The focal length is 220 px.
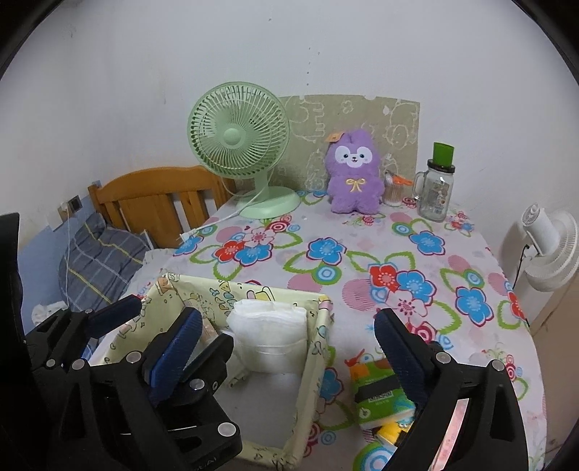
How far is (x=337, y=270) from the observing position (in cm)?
36.6

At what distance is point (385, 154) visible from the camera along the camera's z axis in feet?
1.769

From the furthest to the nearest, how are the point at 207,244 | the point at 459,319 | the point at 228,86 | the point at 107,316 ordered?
the point at 207,244 → the point at 228,86 → the point at 459,319 → the point at 107,316

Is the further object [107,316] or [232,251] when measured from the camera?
[232,251]

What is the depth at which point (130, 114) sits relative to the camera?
0.608 m

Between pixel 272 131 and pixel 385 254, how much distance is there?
0.320 m

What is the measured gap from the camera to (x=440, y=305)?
0.896ft

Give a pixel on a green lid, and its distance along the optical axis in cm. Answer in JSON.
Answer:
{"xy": [443, 154], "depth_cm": 37.7}

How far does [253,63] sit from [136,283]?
0.704 m

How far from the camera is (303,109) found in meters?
0.523

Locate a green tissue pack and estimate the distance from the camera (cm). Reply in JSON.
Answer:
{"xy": [380, 391], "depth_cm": 16.6}

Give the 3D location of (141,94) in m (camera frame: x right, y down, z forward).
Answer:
(-0.550, -0.579, 0.551)

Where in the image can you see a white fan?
(546, 246)

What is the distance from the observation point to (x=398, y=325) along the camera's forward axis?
92 millimetres

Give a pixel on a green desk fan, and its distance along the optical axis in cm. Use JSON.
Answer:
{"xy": [246, 145], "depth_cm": 40.0}

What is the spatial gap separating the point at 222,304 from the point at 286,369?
0.324 feet

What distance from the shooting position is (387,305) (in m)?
0.294

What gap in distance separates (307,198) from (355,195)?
0.535ft

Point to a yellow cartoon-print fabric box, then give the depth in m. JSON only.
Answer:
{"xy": [315, 366], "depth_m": 0.144}

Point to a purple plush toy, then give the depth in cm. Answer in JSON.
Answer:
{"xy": [355, 174], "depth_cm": 48.1}

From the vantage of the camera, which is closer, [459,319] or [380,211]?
[459,319]

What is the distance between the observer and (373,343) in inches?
9.79

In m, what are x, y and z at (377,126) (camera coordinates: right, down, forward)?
(0.242, -0.326, 0.501)
